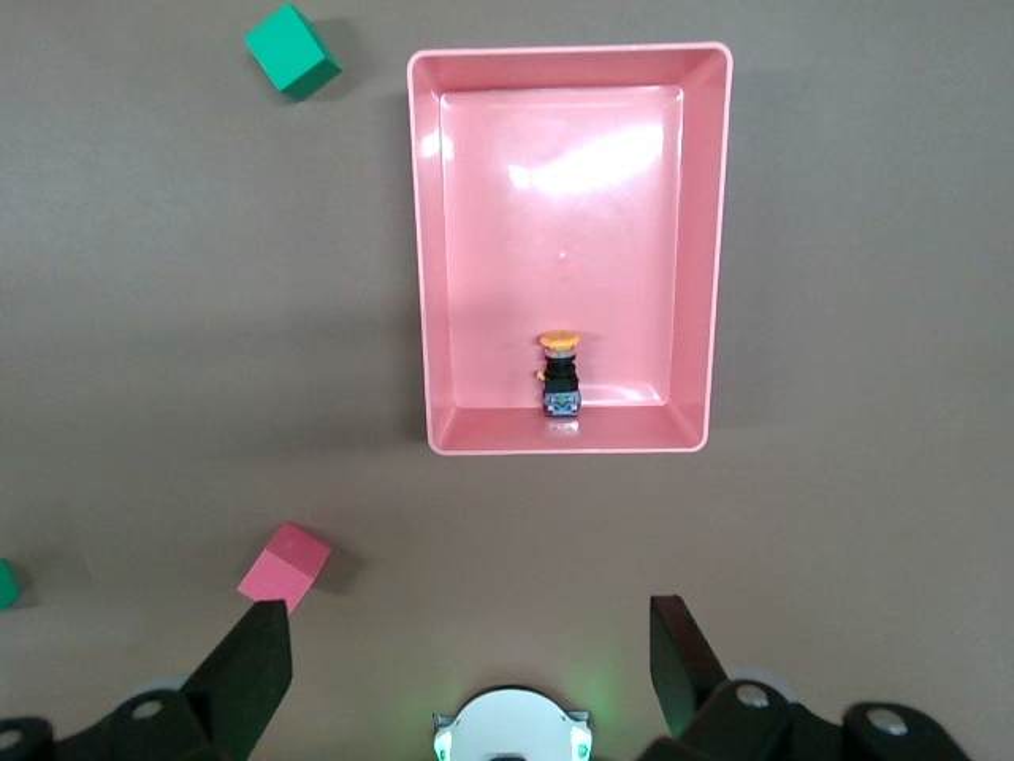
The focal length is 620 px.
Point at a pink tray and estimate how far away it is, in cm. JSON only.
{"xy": [422, 238], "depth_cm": 47.8}
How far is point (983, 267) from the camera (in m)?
0.578
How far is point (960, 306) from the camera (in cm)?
58.9
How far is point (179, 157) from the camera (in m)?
0.569
